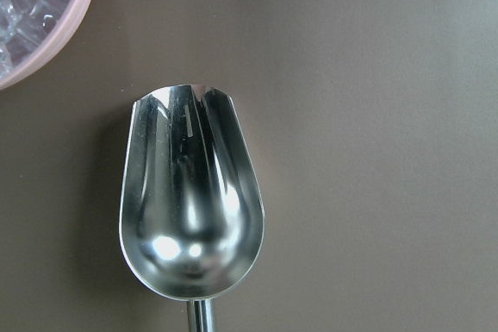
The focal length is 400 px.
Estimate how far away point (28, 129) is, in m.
0.303
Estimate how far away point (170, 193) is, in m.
0.284
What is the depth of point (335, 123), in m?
0.314
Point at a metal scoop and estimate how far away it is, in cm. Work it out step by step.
Position in the image: (189, 205)
Opposite edges: (120, 209), (263, 209)
Apparent size = 263 - 120 = 143 px
True size ~ 9.8 cm
Depth = focal length * true size / apparent size = 400 * 9.8 / 143 = 27.4 cm
